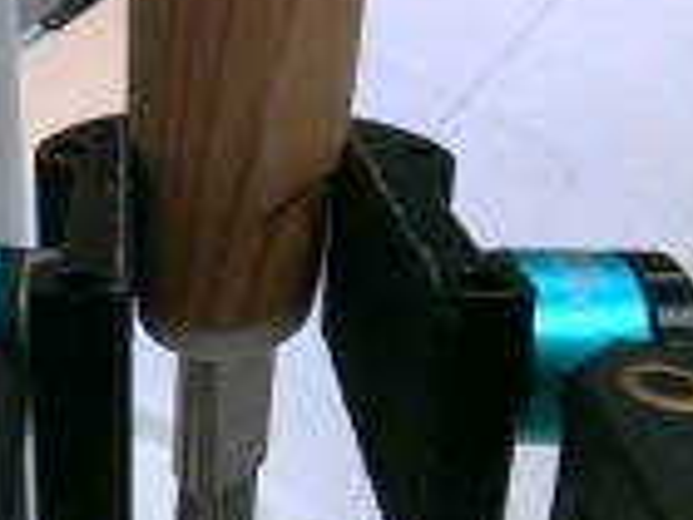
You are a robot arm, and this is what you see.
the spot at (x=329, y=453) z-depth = 44 centimetres.
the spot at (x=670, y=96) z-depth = 63 centimetres.
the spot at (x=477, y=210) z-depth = 54 centimetres.
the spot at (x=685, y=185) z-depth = 58 centimetres.
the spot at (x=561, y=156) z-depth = 58 centimetres.
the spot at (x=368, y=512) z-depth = 43 centimetres.
